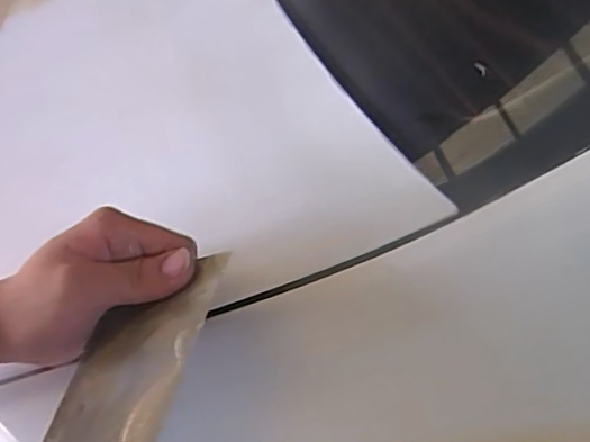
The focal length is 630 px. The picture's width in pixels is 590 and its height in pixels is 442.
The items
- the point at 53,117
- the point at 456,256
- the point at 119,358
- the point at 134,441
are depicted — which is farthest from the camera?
the point at 53,117

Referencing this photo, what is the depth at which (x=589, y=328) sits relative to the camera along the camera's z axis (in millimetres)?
343

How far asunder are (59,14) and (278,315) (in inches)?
17.52

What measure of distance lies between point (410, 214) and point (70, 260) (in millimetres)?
196

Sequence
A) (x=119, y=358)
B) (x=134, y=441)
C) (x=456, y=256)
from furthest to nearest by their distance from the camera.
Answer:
(x=456, y=256)
(x=119, y=358)
(x=134, y=441)

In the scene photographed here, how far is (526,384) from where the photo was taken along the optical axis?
0.34m

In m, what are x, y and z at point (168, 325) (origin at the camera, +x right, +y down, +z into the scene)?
(-0.065, 0.054, 0.321)

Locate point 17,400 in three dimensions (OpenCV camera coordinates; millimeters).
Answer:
(-171, 111, 382)

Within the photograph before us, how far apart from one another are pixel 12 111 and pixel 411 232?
417 mm

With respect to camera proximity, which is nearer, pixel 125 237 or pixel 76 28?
pixel 125 237

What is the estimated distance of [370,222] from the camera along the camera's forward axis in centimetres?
38.8

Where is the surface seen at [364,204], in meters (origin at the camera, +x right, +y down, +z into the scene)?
(0.043, -0.010, 0.397)

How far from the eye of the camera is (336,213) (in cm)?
39.9

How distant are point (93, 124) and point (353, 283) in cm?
33.9

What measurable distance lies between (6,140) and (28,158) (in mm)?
26

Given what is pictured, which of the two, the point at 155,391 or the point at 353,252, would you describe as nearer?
the point at 155,391

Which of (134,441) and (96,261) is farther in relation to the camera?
(96,261)

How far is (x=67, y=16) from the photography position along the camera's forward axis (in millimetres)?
640

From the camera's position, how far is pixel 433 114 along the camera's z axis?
432 millimetres

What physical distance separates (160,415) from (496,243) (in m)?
0.20

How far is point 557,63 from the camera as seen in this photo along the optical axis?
40.9 centimetres

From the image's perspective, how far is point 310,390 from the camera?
35.6 cm

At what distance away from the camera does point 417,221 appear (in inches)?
14.96
